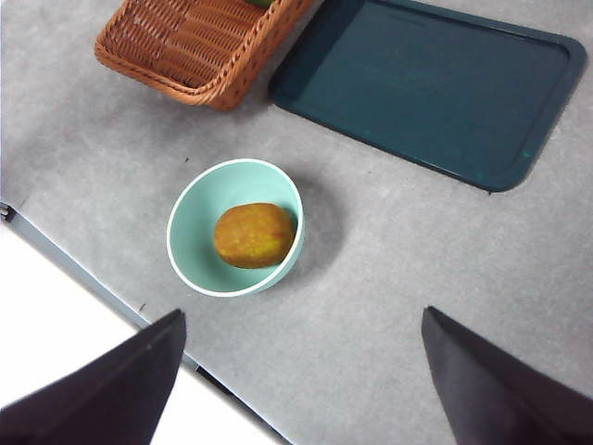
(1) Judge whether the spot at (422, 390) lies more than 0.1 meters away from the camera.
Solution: yes
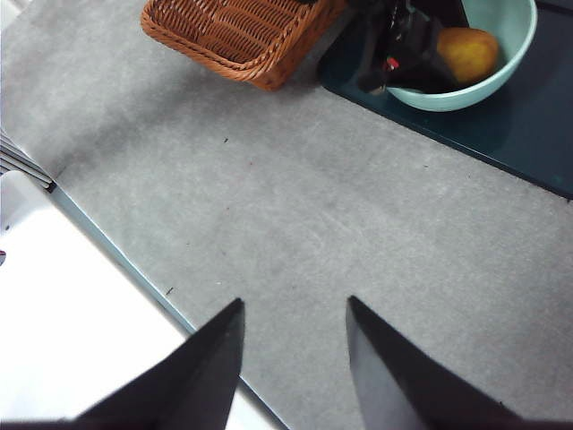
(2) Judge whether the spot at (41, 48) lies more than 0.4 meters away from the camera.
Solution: yes
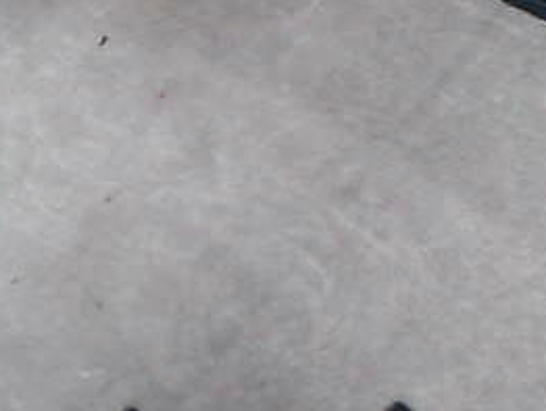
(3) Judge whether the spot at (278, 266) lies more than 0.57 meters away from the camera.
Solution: no
